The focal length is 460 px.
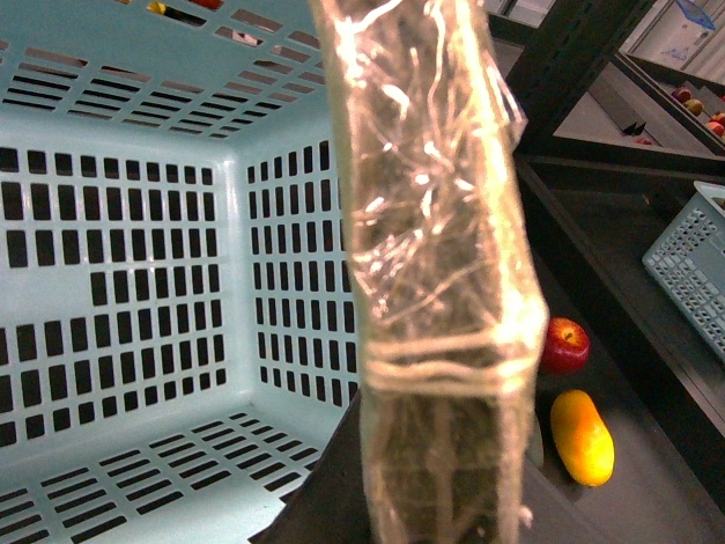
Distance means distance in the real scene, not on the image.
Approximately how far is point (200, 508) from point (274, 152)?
0.22 meters

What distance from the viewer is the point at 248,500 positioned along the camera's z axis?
9.61 inches

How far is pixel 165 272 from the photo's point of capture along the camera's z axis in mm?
322

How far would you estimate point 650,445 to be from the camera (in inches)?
26.35

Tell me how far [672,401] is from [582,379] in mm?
138

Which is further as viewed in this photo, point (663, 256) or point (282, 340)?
point (663, 256)

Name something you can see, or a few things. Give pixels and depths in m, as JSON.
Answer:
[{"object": "red apple", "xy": [563, 346], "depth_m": 0.650}, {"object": "orange-yellow mango", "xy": [582, 435], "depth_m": 0.581}]

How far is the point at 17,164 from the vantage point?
258 mm

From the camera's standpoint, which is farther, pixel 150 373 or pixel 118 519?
pixel 150 373

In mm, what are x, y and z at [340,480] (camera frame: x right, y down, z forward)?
(-3, 29, 63)

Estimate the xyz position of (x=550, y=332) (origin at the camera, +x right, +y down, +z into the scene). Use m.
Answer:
(0.272, 0.088, 0.663)

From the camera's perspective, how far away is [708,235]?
3.004 ft

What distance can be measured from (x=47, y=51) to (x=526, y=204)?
88.2 cm

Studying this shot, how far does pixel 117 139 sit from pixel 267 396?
199 millimetres

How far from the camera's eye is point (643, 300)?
933 millimetres

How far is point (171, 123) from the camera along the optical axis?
292 mm

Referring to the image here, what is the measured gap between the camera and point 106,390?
0.957 feet

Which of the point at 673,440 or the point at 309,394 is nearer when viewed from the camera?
the point at 309,394
